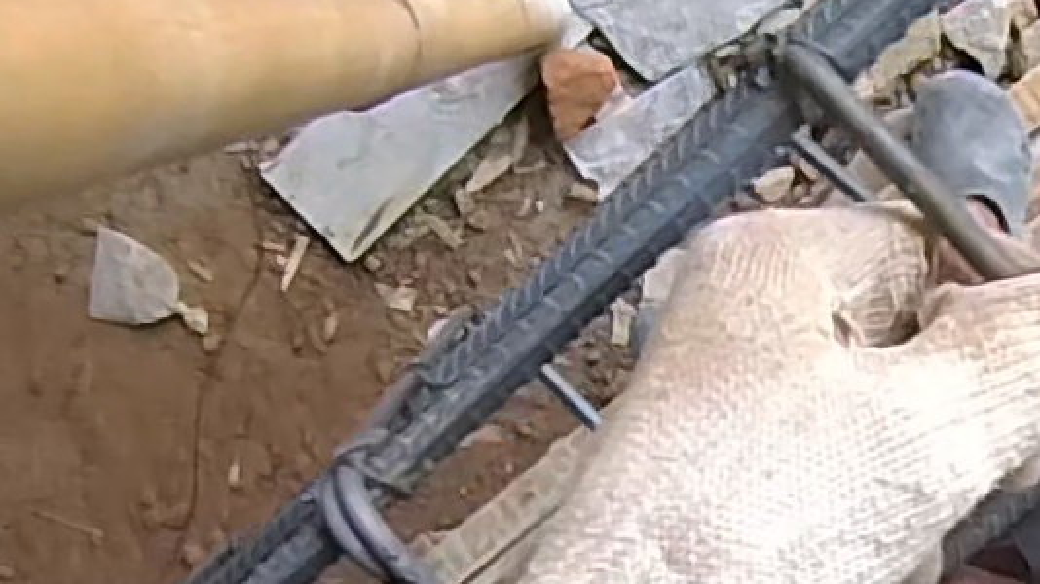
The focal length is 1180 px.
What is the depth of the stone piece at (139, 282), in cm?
143.6
